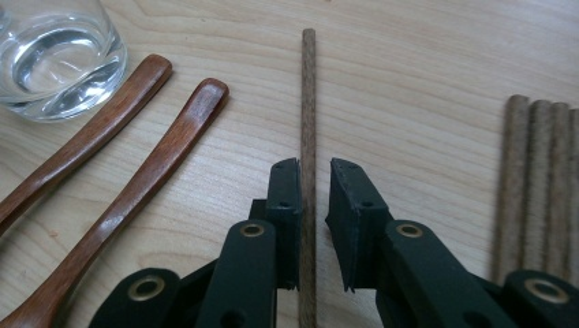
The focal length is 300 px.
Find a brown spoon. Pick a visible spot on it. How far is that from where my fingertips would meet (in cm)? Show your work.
Where the fingertips would meet: pixel (312, 186), depth: about 11.2 cm
Brown spoon: pixel (149, 77), depth: about 14.6 cm
Forward = object depth - fingertip depth = 14.6 - 11.2 = 3.4 cm
Right of the fingertips: about -7.8 cm
Down from the fingertips: about -5.2 cm
Distance = sqrt(forward^2 + right^2 + down^2) = sqrt(3.4^2 + (-7.8)^2 + (-5.2)^2) = 10.0 cm
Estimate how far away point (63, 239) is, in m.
0.119
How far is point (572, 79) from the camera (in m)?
0.142
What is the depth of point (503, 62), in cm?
14.9
